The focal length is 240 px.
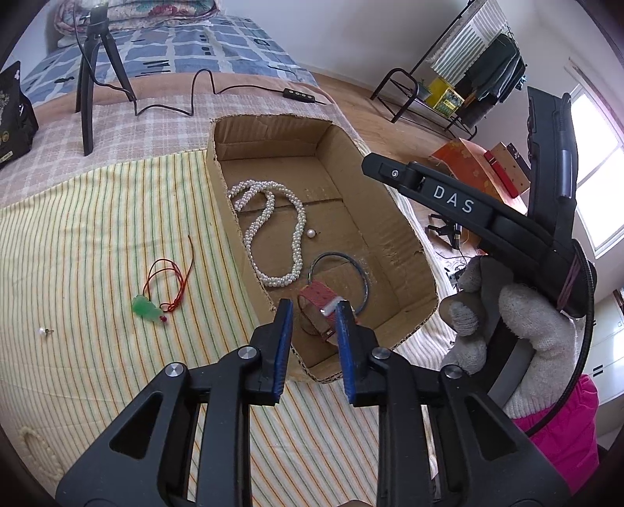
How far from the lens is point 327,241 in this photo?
0.261 meters

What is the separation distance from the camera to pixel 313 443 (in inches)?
6.12

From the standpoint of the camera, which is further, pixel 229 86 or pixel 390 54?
pixel 390 54

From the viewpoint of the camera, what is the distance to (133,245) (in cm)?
17.0

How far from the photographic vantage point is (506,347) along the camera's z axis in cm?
9.7

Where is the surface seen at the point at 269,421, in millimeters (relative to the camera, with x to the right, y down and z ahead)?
(-35, 141, 154)

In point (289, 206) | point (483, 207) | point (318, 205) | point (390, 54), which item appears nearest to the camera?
point (483, 207)

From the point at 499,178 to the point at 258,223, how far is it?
1.771 m

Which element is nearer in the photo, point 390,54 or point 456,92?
point 390,54

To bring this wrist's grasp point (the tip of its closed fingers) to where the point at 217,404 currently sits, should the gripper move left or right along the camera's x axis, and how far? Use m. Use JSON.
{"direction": "left", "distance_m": 0.025}

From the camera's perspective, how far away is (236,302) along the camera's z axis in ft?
0.631

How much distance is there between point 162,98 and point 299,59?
1492mm

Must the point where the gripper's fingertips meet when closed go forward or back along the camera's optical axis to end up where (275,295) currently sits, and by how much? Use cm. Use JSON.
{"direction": "forward", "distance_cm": 7.6}

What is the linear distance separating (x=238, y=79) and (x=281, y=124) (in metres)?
0.248

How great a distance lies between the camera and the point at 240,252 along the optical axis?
6.72 inches

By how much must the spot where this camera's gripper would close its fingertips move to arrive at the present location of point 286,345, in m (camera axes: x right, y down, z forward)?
(-0.009, 0.002, -0.047)

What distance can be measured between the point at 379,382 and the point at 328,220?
0.726 feet

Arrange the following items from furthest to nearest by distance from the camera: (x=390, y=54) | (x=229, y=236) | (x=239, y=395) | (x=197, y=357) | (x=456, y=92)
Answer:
(x=456, y=92), (x=390, y=54), (x=229, y=236), (x=197, y=357), (x=239, y=395)

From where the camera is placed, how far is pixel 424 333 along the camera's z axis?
27.4 cm

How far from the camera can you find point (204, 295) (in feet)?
0.597

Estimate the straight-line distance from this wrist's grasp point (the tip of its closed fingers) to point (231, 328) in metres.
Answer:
0.088

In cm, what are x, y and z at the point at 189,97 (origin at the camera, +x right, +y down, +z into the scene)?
(-19.8, -23.9, 29.3)

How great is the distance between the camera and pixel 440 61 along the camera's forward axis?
1.154 meters

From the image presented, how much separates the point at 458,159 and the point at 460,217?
1.541m

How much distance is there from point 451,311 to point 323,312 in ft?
0.294

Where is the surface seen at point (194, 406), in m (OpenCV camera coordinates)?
(-0.038, 0.051, 0.057)

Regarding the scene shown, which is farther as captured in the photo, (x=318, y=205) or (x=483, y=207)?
(x=318, y=205)
